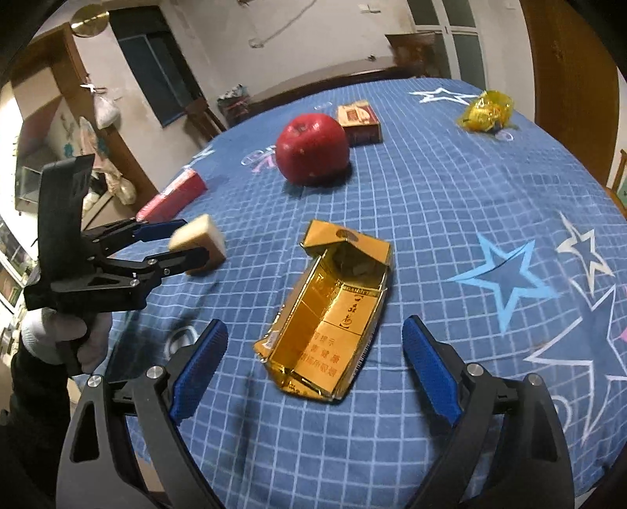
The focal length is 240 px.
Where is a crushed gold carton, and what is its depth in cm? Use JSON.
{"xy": [314, 347], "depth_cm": 12.1}
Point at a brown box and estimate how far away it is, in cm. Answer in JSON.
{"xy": [357, 119], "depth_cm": 27.5}
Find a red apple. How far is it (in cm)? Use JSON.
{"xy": [312, 147], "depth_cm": 21.1}
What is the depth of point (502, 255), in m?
0.123
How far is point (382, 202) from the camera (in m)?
0.194
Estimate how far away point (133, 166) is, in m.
1.063
